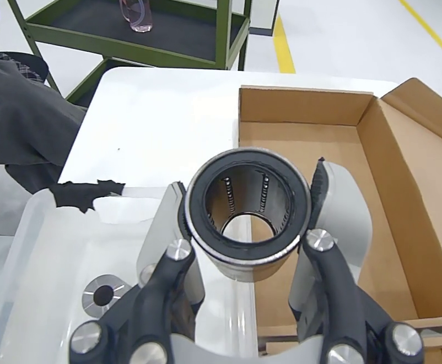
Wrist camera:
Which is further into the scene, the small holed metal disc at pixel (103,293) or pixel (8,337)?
Probably the small holed metal disc at pixel (103,293).
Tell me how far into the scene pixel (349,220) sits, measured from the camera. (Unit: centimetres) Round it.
Estimated at 9 centimetres.
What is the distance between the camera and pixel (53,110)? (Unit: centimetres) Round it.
Estimated at 51 centimetres.
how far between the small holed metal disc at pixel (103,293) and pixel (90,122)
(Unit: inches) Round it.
Just about 12 inches.
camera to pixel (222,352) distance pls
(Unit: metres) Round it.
That's 0.26 metres.
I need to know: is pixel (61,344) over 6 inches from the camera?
yes
